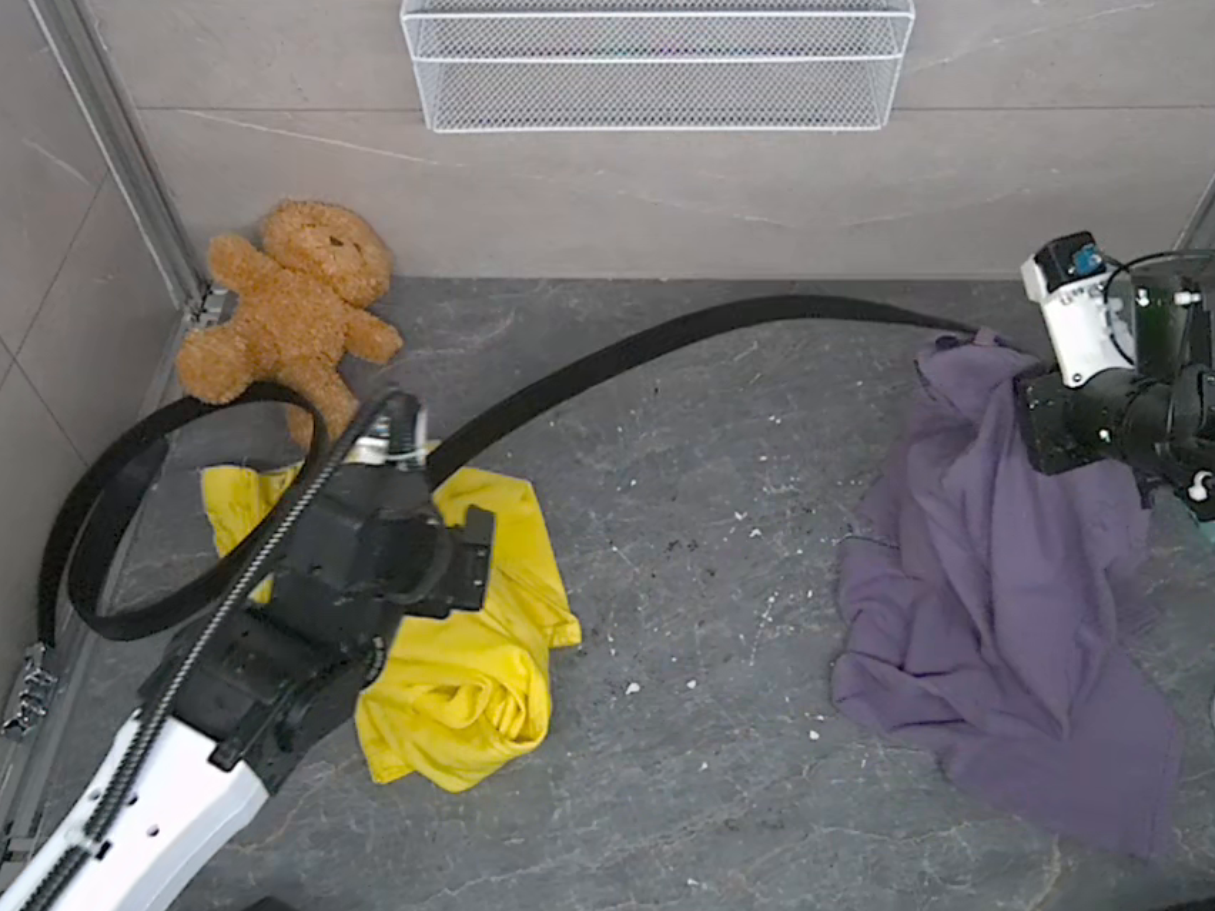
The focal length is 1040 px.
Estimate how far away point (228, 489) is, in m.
0.956
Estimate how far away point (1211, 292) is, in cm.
53.4
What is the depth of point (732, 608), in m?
0.972
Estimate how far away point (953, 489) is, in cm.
79.4
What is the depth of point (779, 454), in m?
1.073
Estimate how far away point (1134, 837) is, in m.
0.836
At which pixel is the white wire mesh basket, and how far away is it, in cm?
(475, 36), 91.0 cm
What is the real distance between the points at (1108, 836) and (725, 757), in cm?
31.2
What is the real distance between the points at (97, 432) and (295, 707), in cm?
66.9
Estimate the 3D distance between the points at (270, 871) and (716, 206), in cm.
78.6
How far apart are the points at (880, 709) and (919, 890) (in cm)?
13.9
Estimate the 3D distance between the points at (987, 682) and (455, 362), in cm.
63.3
